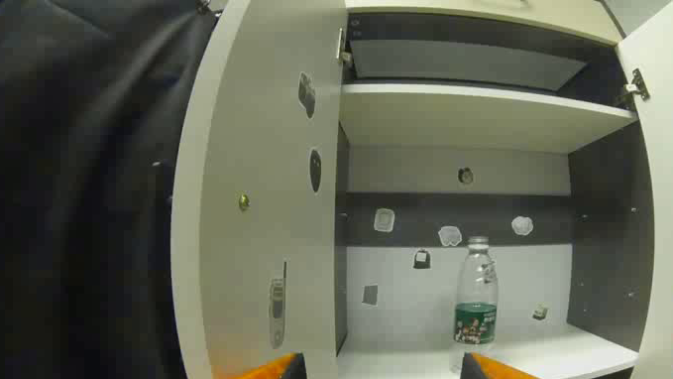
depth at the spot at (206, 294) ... 10 cm.
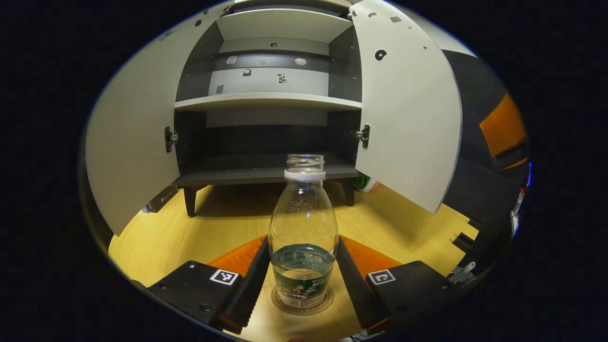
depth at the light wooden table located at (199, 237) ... 25 cm.
